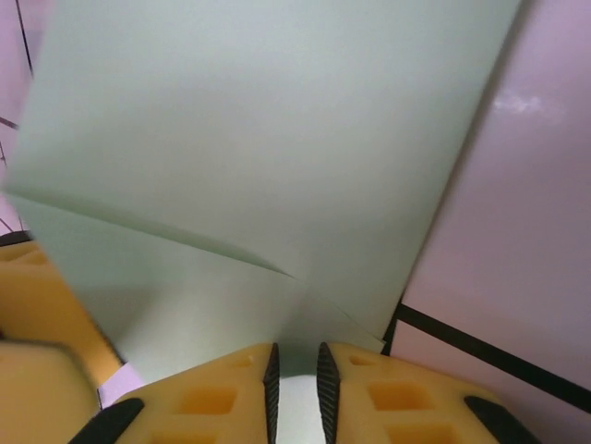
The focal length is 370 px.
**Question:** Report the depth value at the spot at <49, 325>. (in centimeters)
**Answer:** 10.1

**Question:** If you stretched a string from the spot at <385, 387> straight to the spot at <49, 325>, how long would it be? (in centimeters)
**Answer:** 9.2

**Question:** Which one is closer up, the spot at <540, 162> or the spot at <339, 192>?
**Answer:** spot at <540, 162>

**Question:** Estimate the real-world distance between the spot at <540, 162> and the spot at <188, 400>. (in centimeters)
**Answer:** 7.3

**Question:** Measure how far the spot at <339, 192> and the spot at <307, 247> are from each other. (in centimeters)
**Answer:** 1.7

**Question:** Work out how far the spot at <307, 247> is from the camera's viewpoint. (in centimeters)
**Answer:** 8.8

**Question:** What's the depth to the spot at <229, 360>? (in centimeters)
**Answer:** 7.9

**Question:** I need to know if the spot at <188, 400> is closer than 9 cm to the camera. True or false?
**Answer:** true

